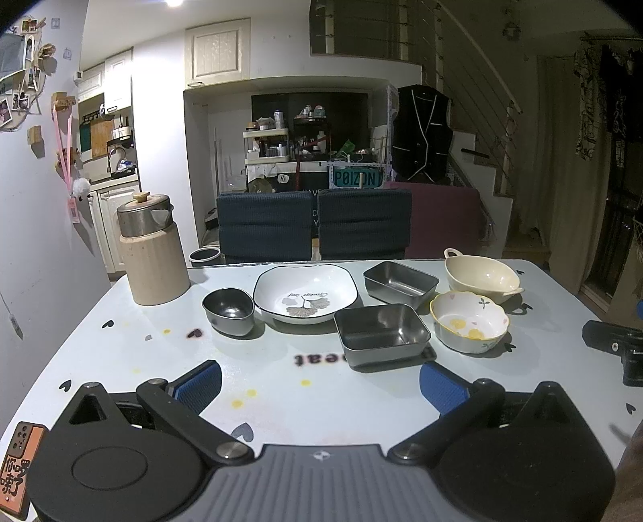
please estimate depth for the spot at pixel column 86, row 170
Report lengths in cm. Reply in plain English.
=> Measured from the camera, the spot at pixel column 86, row 170 is 219.7 centimetres away.
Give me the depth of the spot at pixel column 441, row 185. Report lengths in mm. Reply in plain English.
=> The spot at pixel column 441, row 185 is at a depth of 1869 millimetres.
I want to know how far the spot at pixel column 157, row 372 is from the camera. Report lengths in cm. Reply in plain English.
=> The camera is separated from the spot at pixel column 157, row 372 by 41.5 centimetres.
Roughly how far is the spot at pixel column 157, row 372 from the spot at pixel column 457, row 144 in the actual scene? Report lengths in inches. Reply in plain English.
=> The Euclidean distance from the spot at pixel column 157, row 372 to the spot at pixel column 457, row 144 measures 89.4 inches.
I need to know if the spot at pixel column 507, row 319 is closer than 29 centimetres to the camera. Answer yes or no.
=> No
